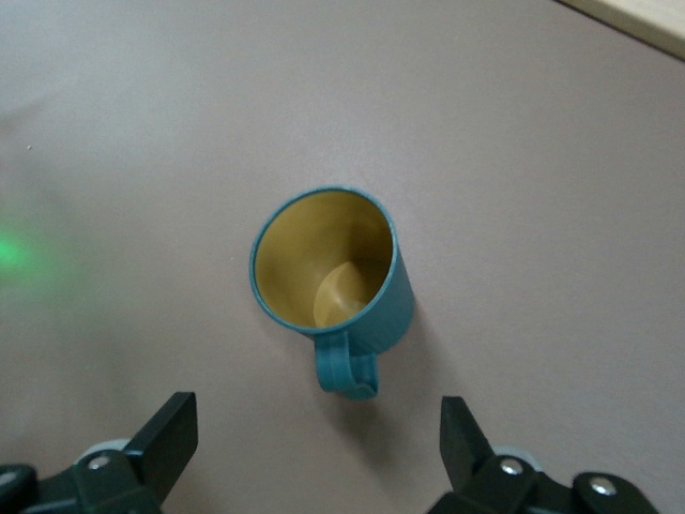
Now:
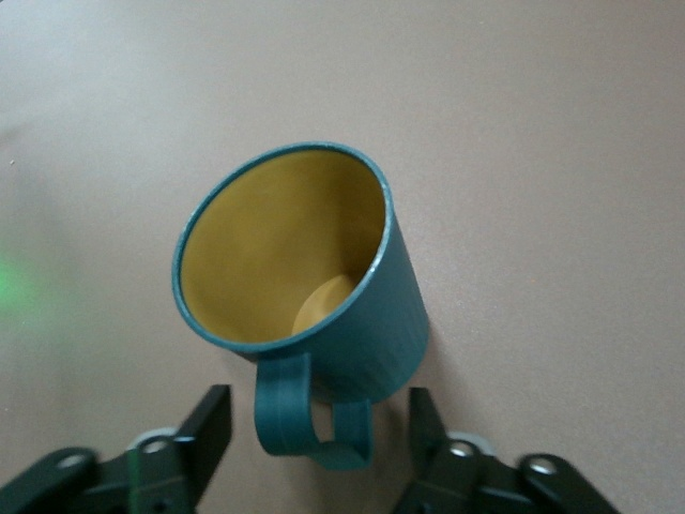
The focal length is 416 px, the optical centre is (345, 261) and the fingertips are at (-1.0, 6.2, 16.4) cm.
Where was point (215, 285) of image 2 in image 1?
[272, 280]
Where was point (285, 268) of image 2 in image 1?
[310, 261]
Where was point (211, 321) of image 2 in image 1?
[278, 309]
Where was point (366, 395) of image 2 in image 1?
[373, 350]
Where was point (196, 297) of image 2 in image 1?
[265, 292]
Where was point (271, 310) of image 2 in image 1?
[300, 291]
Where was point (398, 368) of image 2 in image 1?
[395, 333]
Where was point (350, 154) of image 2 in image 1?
[364, 196]
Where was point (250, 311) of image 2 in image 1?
[290, 295]
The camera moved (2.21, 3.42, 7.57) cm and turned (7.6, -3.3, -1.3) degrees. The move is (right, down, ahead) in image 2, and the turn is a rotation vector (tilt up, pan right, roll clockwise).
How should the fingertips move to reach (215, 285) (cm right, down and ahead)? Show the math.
In image 1: (272, 280)
Lens distortion: small
Corrected for the turn = (272, 280) rotated by (-7.6, 3.3, 1.3) degrees = (295, 334)
Disparity in x = 295 - 215 = 80 px
Pixels from centre = 295 - 345 = -50 px
Depth = (focal length · move right - pixels from centre · move ahead) / disparity = (416 · 2.21 - (-50) · 7.57) / 80 = (919.36 - (-378.5)) / 80 = 1297.86 / 80 = 16.2 cm
Right of the camera = (x - centre x) · depth / focal length = (215 - 345) · 16.2 / 416 = -5.1 cm
Down from the camera = (y - centre y) · depth / focal length = (285 - 261) · 16.2 / 416 = 0.9 cm
Offset = (right, down, depth) - fingertips = (-5.1, 0.9, 16.2) - (-1.0, 6.2, 16.4) = (-4.1, -5.3, -0.2) cm
Between the fingers? no
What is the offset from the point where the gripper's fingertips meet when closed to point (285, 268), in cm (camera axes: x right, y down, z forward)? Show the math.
In image 1: (310, 261)
Lens distortion: small
Corrected for the turn = (310, 261) rotated by (-7.6, 3.3, 1.3) degrees = (333, 316)
Disparity in x = 333 - 285 = 48 px
Pixels from centre = 333 - 345 = -12 px
Depth = (focal length · move right - pixels from centre · move ahead) / disparity = (416 · 2.21 - (-12) · 7.57) / 48 = (919.36 - (-90.84)) / 48 = 1010.2 / 48 = 21.0 cm
Right of the camera = (x - centre x) · depth / focal length = (285 - 345) · 21.0 / 416 = -3.0 cm
Down from the camera = (y - centre y) · depth / focal length = (268 - 261) · 21.0 / 416 = 0.4 cm
Offset = (right, down, depth) - fingertips = (-3.0, 0.4, 21.0) - (-1.0, 6.2, 16.4) = (-2.0, -5.8, 4.6) cm
Between the fingers? no
